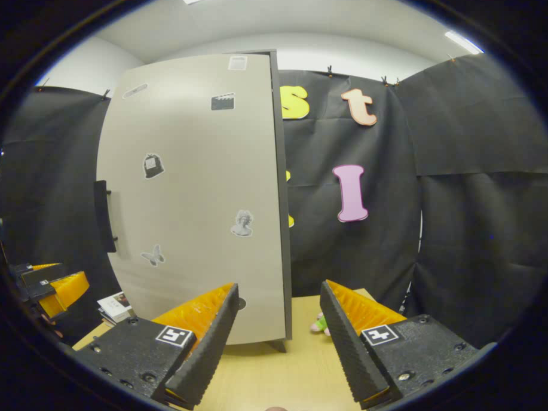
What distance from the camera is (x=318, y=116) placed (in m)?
0.891

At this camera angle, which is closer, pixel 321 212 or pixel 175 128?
pixel 175 128

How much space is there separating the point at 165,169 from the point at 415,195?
1113 mm

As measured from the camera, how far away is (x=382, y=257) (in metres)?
0.903

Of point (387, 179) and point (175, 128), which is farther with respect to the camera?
point (387, 179)

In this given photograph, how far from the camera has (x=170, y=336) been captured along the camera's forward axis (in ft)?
0.198

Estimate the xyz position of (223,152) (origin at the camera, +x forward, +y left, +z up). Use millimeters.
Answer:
(325, 91, 108)

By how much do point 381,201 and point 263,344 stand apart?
0.911 metres

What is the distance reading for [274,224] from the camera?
35.1cm

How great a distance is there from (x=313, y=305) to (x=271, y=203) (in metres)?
0.637

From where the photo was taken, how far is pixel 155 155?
0.310 meters

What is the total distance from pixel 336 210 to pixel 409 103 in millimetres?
878

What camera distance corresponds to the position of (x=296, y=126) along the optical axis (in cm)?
87.5

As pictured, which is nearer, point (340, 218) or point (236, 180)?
point (236, 180)

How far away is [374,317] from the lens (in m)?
0.082

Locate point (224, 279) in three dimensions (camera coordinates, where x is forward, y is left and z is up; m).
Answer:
(0.350, 0.100, -0.169)

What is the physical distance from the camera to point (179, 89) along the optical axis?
0.299m
